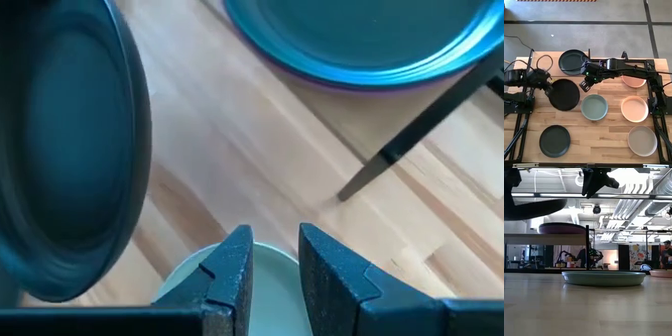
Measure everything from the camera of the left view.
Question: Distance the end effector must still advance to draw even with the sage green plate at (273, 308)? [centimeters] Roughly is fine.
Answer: 18 centimeters

